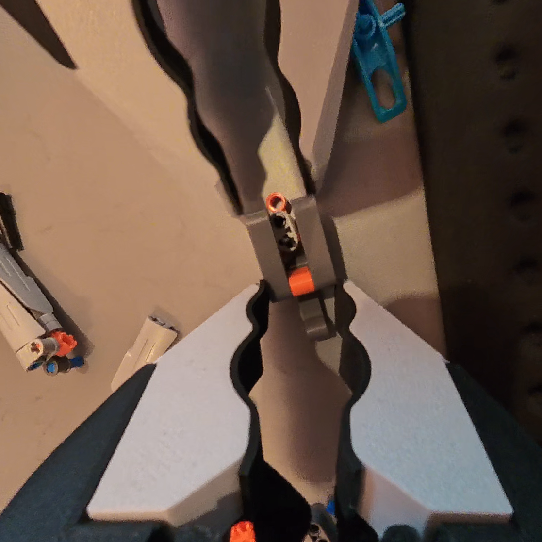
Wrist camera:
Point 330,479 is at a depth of 0.161 metres.
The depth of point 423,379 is 0.083 metres.
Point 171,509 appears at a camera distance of 0.059 metres.
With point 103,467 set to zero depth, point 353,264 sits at 0.089 metres.
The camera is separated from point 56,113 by 0.182 metres.
